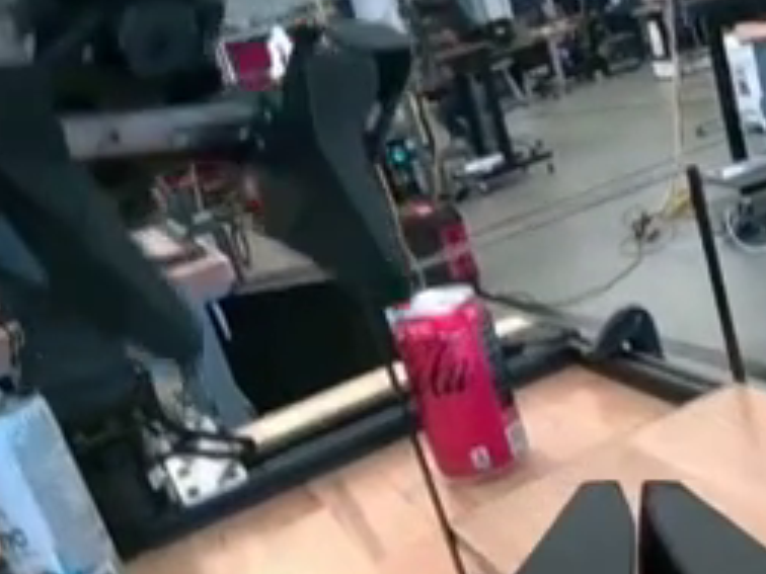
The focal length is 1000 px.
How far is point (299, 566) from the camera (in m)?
0.629
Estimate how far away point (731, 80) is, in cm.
426.2
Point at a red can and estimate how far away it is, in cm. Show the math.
Pixel: (442, 323)
Edges: (431, 288), (486, 472)
Span in the image = sqrt((486 - 431)^2 + (472 - 288)^2) = 192 px
Physical span: about 12.6 cm
Distance from the camera = focal length * physical span / span in the image = 1000 * 12.6 / 192 = 65.6 cm
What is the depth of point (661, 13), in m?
4.869
